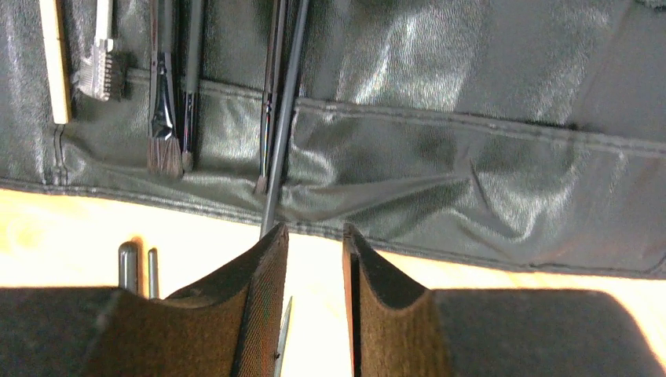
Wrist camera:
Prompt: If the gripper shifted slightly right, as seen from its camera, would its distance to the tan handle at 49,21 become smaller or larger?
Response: Larger.

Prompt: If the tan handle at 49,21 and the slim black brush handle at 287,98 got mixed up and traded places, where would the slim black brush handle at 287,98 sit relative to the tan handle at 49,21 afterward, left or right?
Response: Left.

